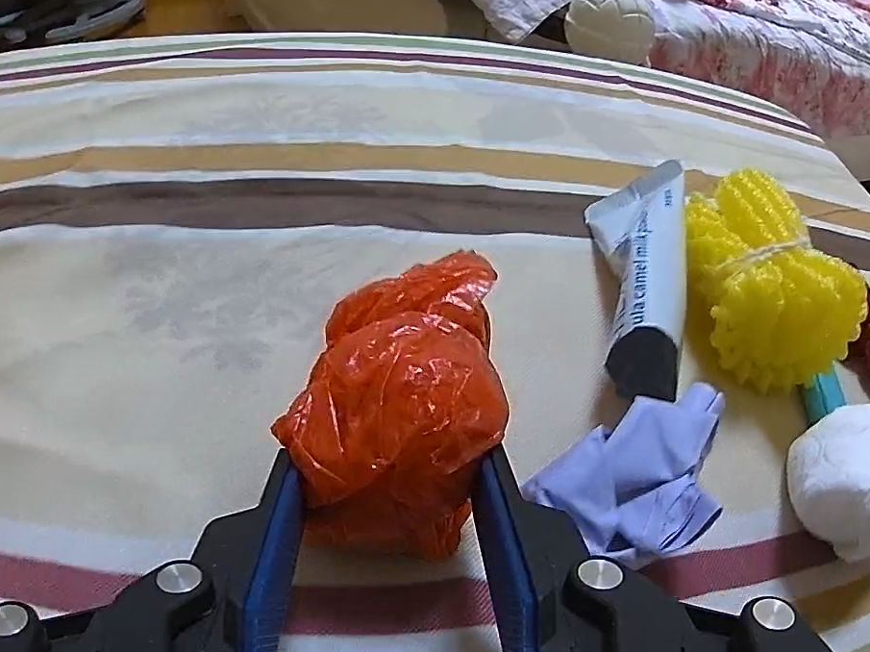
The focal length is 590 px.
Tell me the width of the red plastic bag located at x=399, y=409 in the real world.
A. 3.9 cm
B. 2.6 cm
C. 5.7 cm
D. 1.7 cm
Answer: A
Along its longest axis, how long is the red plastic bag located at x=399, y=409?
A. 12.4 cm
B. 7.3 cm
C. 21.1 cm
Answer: B
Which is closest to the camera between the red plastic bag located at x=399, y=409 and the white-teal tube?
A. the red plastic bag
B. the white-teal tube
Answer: A
